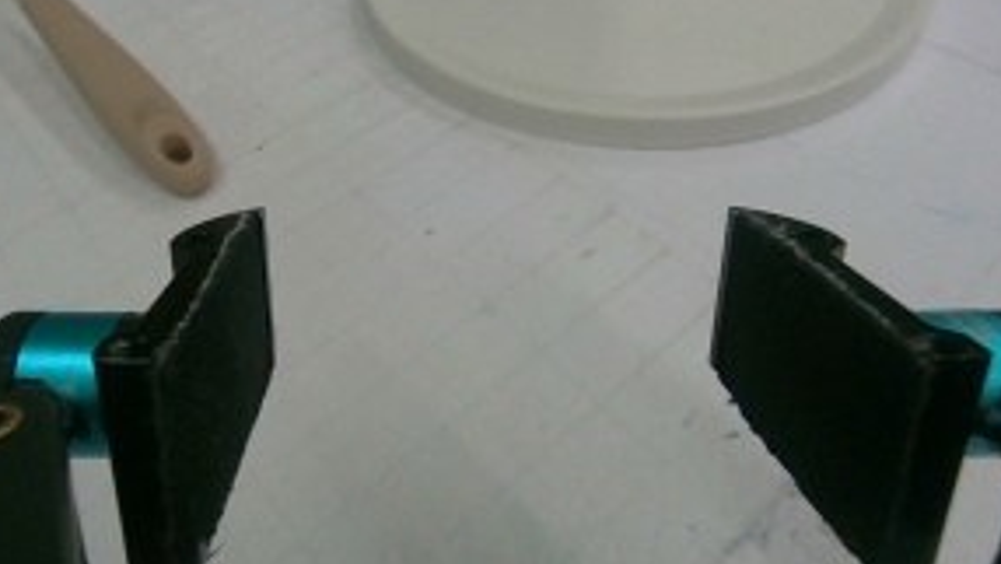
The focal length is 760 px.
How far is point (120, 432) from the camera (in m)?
0.068
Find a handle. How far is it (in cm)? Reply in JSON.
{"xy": [145, 120], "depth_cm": 23.8}
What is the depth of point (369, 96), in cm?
26.2
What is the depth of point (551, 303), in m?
0.197
